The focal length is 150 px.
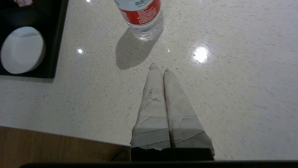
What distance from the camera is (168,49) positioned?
27.3 cm

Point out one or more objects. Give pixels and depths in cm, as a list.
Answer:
- bottle [141,16]: 20.7 cm

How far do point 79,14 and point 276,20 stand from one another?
0.375 m

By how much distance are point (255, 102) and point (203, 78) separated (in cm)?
8.6

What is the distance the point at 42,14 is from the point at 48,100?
170 millimetres

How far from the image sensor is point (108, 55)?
296 millimetres

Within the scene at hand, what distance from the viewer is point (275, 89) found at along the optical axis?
0.751ft

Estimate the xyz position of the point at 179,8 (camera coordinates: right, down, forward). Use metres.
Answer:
(0.054, -0.145, 0.281)

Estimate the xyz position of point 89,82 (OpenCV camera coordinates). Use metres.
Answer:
(-0.123, -0.005, 0.296)

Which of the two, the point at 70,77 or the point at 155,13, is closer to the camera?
the point at 155,13

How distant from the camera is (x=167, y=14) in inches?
11.20

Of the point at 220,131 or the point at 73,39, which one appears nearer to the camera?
the point at 220,131

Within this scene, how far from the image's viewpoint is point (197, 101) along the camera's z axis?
25.0 centimetres

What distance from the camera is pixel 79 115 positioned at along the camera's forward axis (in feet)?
0.951

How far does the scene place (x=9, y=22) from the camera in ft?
0.992

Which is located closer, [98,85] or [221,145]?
[221,145]

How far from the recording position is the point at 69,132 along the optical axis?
289 mm

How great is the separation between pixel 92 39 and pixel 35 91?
16.9cm
